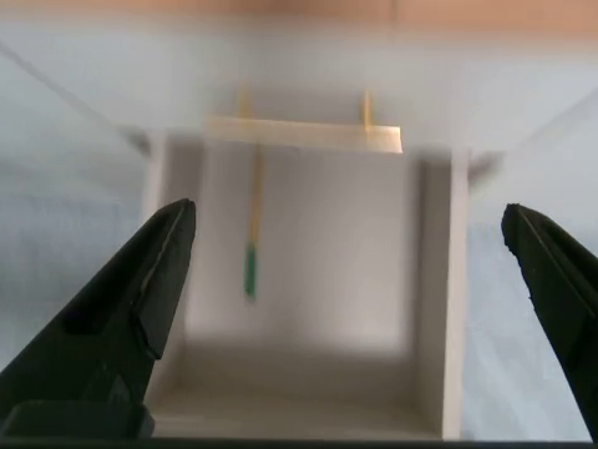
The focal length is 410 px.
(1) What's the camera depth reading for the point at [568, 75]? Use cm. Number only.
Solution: 23.8
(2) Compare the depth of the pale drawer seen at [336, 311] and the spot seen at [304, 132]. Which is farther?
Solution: pale drawer
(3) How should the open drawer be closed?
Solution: Push its front gently and evenly so that it slides in straight and nothing gets caught.
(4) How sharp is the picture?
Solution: Quite blurry, especially away from the gripper.
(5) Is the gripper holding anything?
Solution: No, its jaws are open and nothing is held between them.
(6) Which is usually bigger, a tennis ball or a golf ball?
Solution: A tennis ball is bigger than a golf ball.
